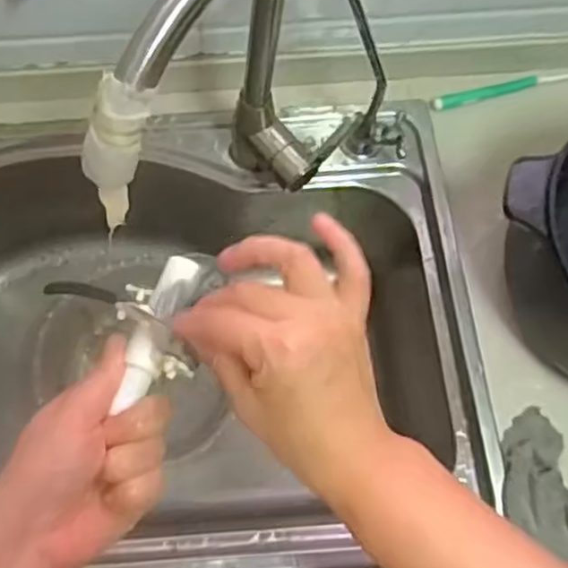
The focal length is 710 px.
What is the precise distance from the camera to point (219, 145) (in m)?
0.72

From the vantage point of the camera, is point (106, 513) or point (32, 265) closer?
point (106, 513)

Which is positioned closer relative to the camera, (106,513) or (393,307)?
(106,513)

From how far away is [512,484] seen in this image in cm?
63.8

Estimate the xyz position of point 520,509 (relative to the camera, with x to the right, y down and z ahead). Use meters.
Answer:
(0.192, 0.183, 0.630)

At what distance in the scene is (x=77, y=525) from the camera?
37.5 cm

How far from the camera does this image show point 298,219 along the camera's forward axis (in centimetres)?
77.7

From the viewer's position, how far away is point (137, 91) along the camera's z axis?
0.37 meters

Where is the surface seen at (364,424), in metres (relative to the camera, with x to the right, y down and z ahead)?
(0.040, 0.071, 0.379)

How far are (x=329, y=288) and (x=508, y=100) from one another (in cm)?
46.7

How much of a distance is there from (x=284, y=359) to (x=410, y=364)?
0.45 metres

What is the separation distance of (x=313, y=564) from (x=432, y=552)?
26.0 centimetres

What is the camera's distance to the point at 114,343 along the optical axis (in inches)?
16.50

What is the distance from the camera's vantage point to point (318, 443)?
0.37 metres

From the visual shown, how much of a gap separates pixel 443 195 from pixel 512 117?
0.11 meters

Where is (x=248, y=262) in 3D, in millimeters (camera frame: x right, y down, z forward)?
(-20, -13, 398)

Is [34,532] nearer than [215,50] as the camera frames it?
Yes

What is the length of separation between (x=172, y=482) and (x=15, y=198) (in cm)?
38.7

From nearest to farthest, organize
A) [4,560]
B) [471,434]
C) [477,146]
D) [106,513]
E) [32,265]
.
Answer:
[4,560] < [106,513] < [471,434] < [477,146] < [32,265]

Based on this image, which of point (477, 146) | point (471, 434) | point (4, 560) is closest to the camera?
point (4, 560)

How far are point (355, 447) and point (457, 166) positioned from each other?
43.9 centimetres

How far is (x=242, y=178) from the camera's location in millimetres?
740

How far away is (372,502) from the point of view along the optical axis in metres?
0.37
